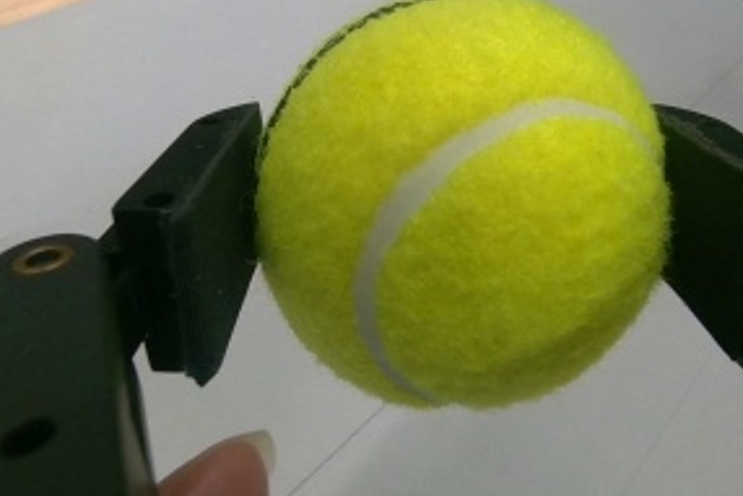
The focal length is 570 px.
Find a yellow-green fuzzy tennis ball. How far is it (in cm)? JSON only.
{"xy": [463, 190], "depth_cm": 7.3}
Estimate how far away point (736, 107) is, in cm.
40.2
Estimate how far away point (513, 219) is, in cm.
7.4
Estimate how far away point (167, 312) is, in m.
0.078
